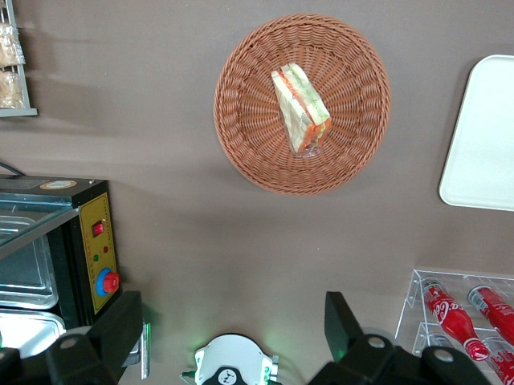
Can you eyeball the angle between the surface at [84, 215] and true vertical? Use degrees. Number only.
0

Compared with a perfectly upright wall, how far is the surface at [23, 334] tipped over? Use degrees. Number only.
84

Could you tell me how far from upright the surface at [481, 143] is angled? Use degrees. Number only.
90

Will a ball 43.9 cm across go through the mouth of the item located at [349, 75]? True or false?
False.

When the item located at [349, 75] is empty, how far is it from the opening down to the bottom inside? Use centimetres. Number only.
5.4

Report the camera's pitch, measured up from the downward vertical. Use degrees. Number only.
17

